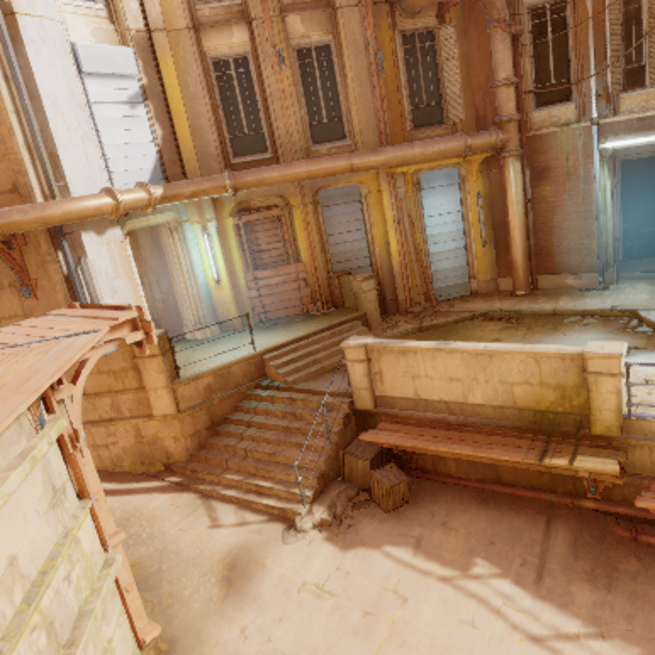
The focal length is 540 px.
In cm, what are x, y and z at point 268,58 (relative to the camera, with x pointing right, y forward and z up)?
(-149, 1440, 708)

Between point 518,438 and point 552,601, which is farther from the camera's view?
point 518,438

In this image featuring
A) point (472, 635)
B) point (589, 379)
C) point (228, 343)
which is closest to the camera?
point (472, 635)

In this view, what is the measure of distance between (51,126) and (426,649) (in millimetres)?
12206

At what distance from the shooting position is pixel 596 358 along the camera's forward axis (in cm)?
845

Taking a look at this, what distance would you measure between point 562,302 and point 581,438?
6.21m

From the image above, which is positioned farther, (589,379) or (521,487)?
(521,487)

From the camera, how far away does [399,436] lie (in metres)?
10.6

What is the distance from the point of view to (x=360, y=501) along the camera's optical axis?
10727 mm

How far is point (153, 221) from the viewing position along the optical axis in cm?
1435

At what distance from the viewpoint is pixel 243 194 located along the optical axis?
15183mm

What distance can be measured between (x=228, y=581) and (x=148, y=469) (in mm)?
4499

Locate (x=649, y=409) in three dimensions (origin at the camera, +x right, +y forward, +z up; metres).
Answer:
(5.34, 8.62, -1.36)

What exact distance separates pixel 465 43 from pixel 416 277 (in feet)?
21.7

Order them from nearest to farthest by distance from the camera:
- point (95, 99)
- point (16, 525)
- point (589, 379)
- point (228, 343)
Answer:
point (16, 525)
point (589, 379)
point (95, 99)
point (228, 343)

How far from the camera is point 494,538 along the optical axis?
9473 millimetres

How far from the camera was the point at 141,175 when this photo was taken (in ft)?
45.3

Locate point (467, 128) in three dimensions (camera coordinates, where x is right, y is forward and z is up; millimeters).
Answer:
(4092, 15403, 5765)

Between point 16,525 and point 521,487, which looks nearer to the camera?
point 16,525

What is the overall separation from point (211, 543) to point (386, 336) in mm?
6803

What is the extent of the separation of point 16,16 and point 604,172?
1414 cm

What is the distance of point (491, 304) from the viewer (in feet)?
50.5

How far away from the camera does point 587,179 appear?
46.6 feet
